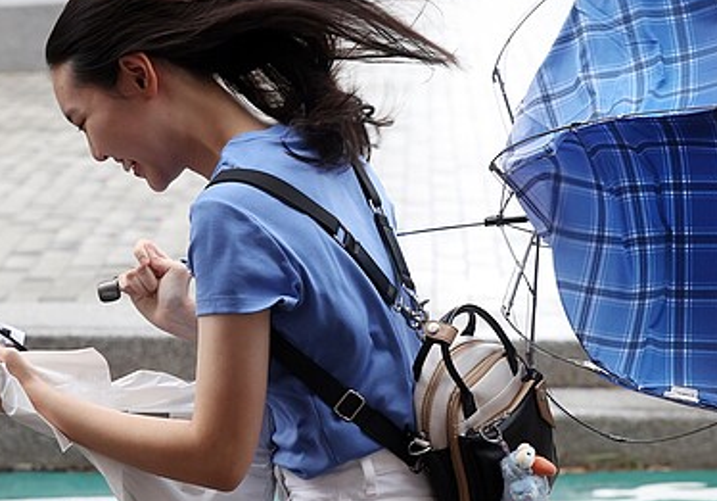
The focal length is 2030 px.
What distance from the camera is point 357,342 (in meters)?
2.77

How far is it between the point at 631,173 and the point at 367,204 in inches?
15.5

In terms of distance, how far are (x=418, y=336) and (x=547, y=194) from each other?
303 mm

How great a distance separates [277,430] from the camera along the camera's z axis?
2.90m

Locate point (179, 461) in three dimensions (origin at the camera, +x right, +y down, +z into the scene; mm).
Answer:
(-243, 285, 2749)

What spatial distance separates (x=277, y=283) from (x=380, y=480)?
352mm

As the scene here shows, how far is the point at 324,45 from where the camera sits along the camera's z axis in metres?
2.94

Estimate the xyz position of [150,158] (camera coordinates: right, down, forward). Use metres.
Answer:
(-0.30, -0.13, 2.93)

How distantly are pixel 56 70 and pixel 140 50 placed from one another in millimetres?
158

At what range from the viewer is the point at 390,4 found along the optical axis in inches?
128

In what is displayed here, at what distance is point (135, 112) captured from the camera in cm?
289

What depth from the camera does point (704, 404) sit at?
9.74 feet

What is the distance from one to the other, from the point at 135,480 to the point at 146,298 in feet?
1.25

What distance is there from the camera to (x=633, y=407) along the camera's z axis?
6.59 m

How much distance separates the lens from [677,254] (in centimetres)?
297

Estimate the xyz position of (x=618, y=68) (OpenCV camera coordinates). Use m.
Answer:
(0.39, -0.27, 3.05)

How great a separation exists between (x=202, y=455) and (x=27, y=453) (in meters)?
3.96

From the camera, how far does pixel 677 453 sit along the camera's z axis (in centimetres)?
653
